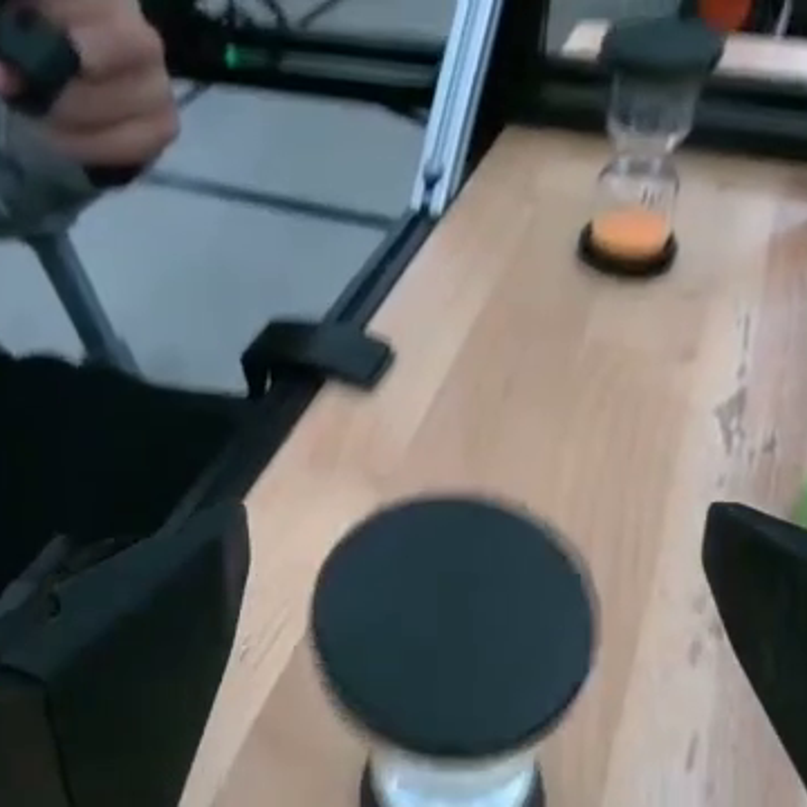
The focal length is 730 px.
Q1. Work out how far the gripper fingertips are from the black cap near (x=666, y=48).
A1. about 0.256 m

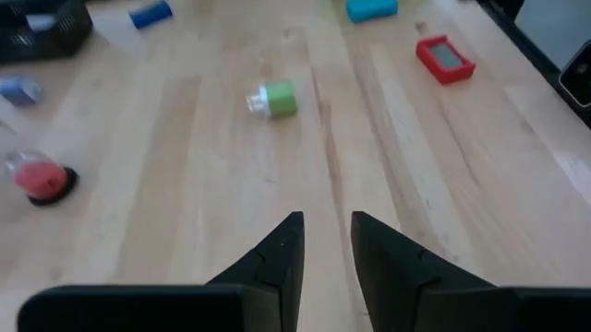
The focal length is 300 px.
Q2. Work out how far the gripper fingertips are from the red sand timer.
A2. about 0.295 m

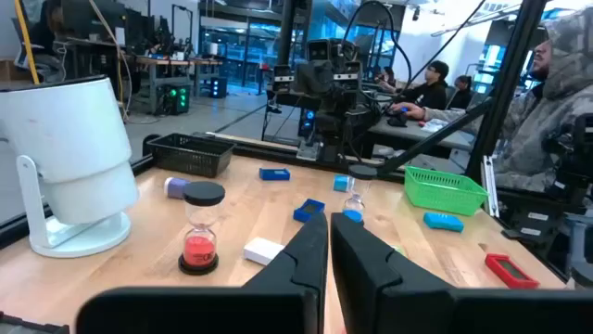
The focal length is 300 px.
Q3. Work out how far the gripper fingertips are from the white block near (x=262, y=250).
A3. about 0.285 m

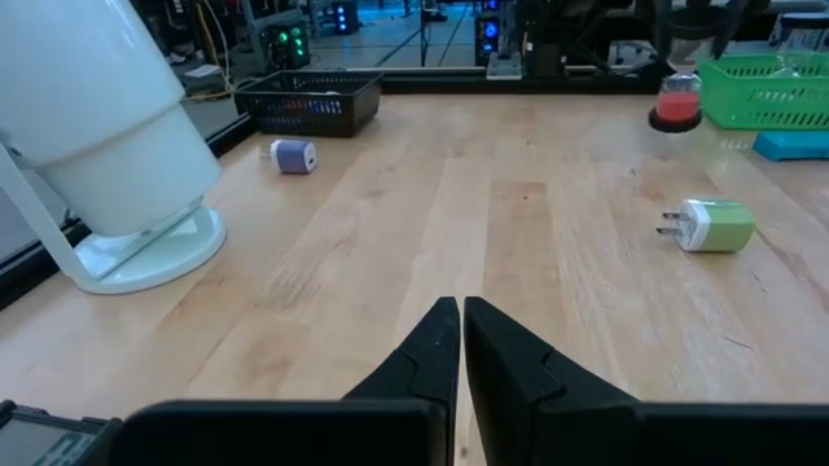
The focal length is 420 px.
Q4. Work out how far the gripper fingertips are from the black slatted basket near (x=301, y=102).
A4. about 0.426 m

